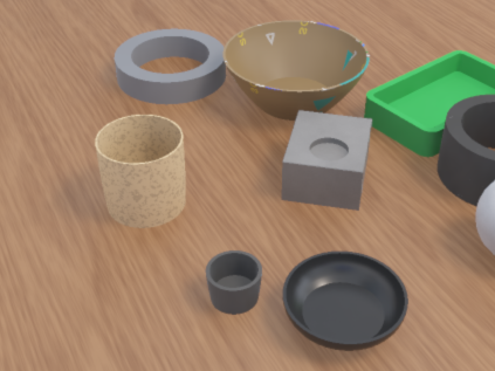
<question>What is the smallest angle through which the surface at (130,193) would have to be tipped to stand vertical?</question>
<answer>1°</answer>
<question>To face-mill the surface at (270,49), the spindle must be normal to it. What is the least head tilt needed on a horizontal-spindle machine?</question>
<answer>32°</answer>
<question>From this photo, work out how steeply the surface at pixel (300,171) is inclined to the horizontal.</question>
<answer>90°</answer>
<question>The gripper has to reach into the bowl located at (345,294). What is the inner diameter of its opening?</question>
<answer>7.7 cm</answer>
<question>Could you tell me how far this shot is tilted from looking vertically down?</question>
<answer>51°</answer>
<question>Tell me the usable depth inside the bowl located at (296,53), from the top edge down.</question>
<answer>4.7 cm</answer>
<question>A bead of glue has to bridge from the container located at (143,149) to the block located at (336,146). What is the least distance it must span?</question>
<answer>7.4 cm</answer>
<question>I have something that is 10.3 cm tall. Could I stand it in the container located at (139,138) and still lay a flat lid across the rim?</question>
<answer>no</answer>
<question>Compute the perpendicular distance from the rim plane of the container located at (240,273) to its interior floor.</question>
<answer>2.0 cm</answer>
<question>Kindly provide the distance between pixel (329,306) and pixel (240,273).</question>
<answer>6.6 cm</answer>
